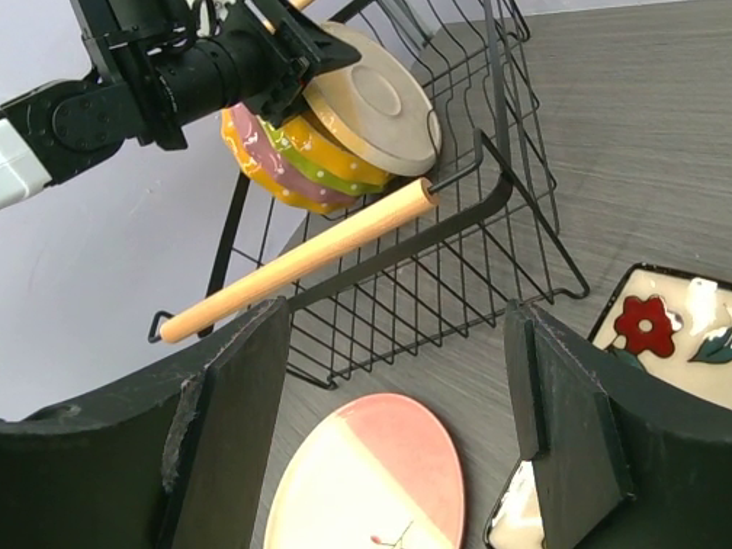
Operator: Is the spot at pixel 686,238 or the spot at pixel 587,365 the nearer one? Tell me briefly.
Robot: The spot at pixel 587,365, I think.
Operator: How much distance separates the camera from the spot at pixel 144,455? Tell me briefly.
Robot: Its depth is about 75 mm.
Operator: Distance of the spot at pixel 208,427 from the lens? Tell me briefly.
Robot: 97 mm from the camera.
